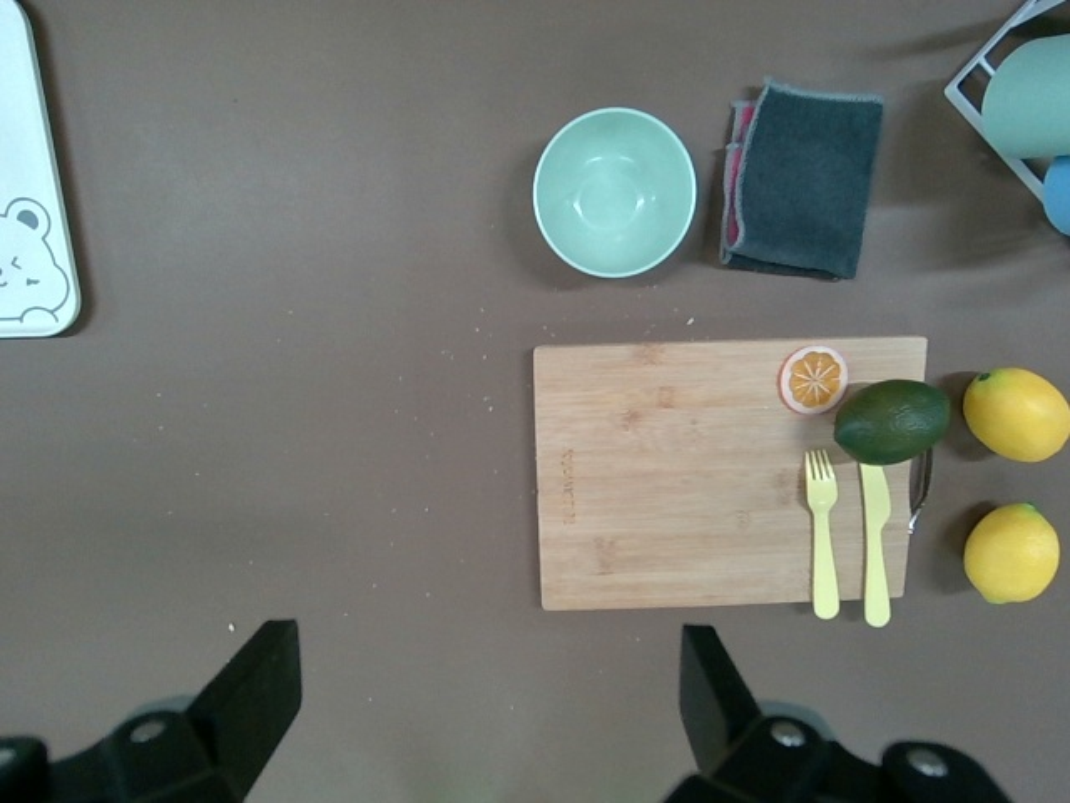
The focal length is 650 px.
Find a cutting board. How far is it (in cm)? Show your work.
Pixel: (671, 444)
Edges: (729, 341), (737, 605)
Span in the image = √((737 − 729)² + (605 − 341)²) = 264 px
Real span ≈ 23.8 cm
Depth = focal length × real span / span in the image = 650 × 23.8 / 264 = 58.6 cm
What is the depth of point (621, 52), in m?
0.503
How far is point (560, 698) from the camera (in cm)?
61.5
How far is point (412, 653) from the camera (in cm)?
60.6
